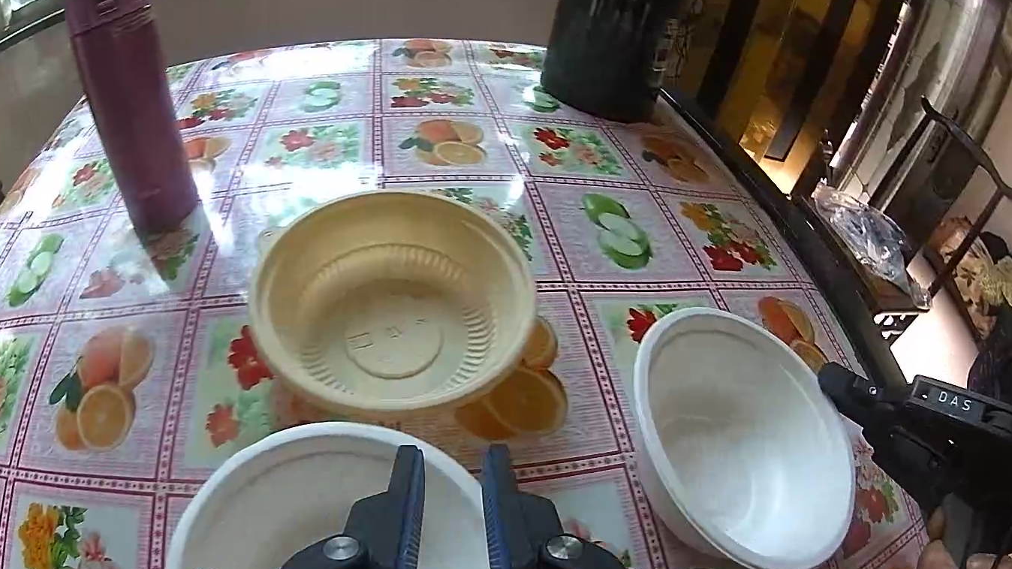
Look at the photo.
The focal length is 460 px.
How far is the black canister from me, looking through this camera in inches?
15.1

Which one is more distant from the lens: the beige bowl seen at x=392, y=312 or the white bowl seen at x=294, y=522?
beige bowl

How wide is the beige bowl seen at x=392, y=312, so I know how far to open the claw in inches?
5.5

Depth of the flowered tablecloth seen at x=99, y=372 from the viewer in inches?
9.0

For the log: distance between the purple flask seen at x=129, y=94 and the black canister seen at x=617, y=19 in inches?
18.0

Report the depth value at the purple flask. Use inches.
8.6

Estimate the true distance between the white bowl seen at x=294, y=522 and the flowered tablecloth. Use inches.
6.7

